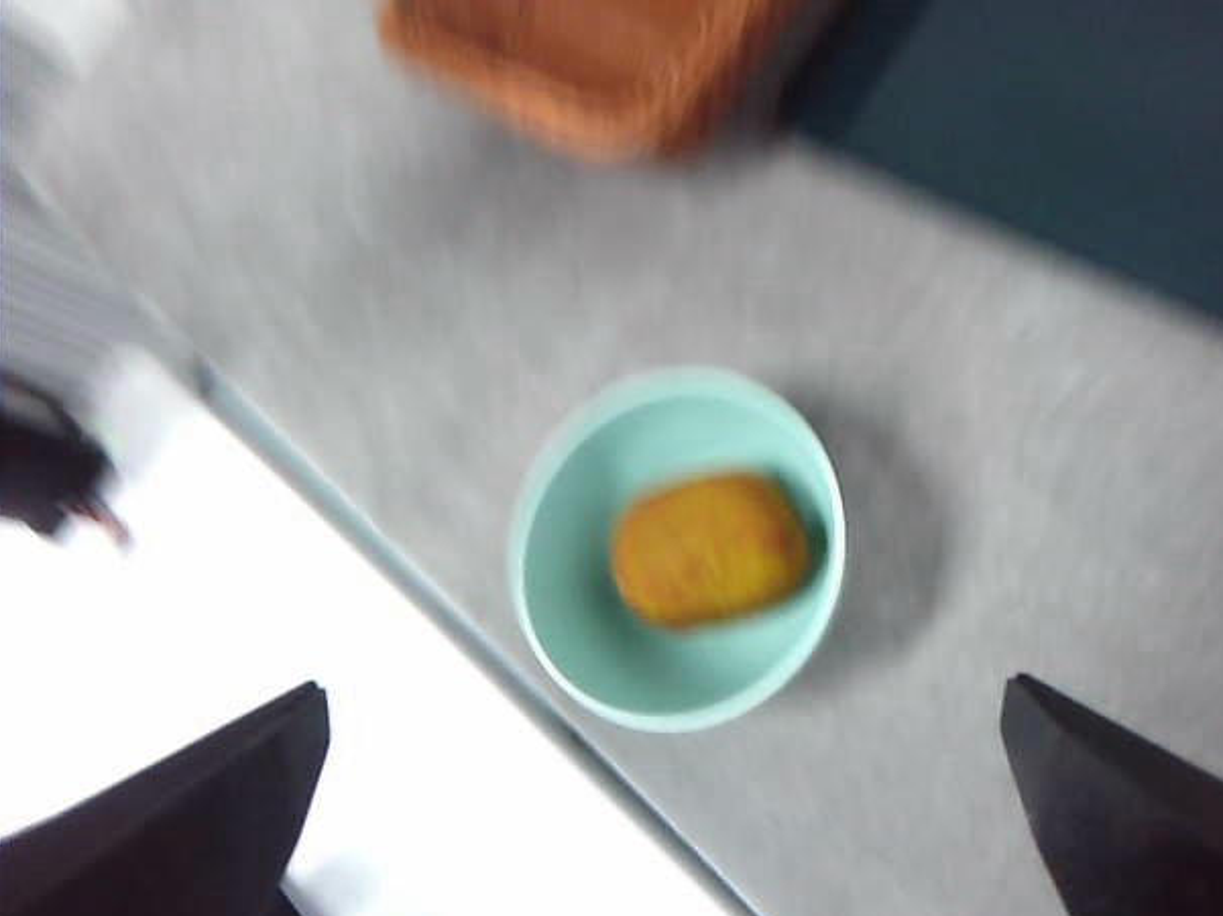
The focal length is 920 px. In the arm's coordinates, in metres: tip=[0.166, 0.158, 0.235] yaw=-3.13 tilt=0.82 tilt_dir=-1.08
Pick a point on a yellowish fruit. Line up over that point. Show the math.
Yellowish fruit: at (711, 546)
Where the gripper would land: (944, 770)
Offset right in the picture ≈ -0.060 m
Offset up in the picture ≈ 0.070 m
Picture right, in the arm's axes = (cos(yaw), sin(yaw)) = (cos(-3.13), sin(-3.13)) = (-1.000, -0.012)
Picture up, in the arm's axes = (-sin(yaw), cos(yaw)) = (0.012, -1.000)
Move = offset right × picture right + offset up × picture up = -0.060 × (-1.000, -0.012) + 0.070 × (0.012, -1.000) = (0.061, -0.069) m
New position = tip + move = (0.166, 0.158) + (0.061, -0.069) = (0.227, 0.089) m
Length of the move = √(0.061² + (-0.069)²) = 0.092 m
Lined up already (within 0.02 m)? 0.092 ≥ 0.02, so no
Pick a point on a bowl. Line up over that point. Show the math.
Bowl: at (578, 632)
Where the gripper would land: (944, 770)
Offset right in the picture ≈ -0.115 m
Offset up in the picture ≈ 0.046 m
Picture right, in the arm's axes = (cos(yaw), sin(yaw)) = (cos(-3.13), sin(-3.13)) = (-1.000, -0.012)
Picture up, in the arm's axes = (-sin(yaw), cos(yaw)) = (0.012, -1.000)
Move = offset right × picture right + offset up × picture up = -0.115 × (-1.000, -0.012) + 0.046 × (0.012, -1.000) = (0.116, -0.045) m
New position = tip + move = (0.166, 0.158) + (0.116, -0.045) = (0.282, 0.113) m
Length of the move = √(0.116² + (-0.045)²) = 0.124 m
Lined up already (within 0.02 m)? 0.124 ≥ 0.02, so no
